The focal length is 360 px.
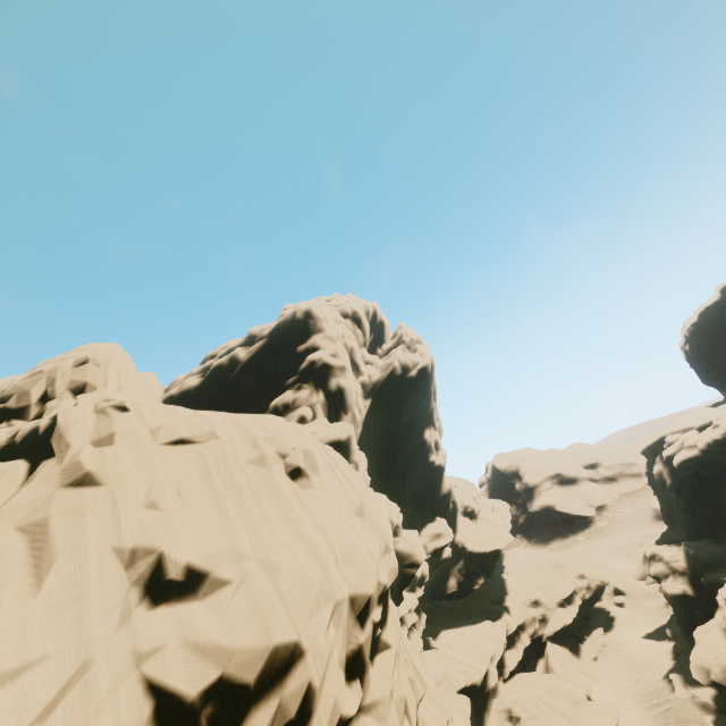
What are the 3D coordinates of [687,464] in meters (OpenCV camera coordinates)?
(33.52, 10.47, 37.44)

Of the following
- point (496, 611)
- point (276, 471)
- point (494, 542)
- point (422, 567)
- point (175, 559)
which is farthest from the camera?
point (494, 542)

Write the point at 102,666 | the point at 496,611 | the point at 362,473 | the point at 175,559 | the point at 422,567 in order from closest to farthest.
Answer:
1. the point at 102,666
2. the point at 175,559
3. the point at 362,473
4. the point at 422,567
5. the point at 496,611

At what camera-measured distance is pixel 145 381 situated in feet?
98.1

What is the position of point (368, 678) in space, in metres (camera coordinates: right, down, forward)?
(0.15, 9.04, 10.39)

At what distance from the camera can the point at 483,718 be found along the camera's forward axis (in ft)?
96.1

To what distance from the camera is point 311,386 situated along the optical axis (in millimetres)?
29531

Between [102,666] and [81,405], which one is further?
[81,405]

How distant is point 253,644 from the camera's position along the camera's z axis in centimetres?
827

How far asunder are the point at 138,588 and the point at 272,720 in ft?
13.4

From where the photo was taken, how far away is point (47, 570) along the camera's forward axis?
7023mm

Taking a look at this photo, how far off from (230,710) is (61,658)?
11.4ft

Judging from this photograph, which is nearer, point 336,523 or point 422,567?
point 336,523

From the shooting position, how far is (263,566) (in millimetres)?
10039

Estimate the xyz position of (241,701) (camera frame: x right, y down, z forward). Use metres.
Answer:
(-2.59, 7.20, 7.72)

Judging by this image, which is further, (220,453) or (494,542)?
(494,542)

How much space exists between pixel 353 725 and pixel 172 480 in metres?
8.12

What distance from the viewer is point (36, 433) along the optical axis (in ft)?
41.5

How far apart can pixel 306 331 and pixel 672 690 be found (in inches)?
1716

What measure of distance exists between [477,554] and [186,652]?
4390 centimetres

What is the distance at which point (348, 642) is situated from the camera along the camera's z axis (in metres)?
9.86

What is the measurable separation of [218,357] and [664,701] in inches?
1887

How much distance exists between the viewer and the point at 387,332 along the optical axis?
47.5 meters
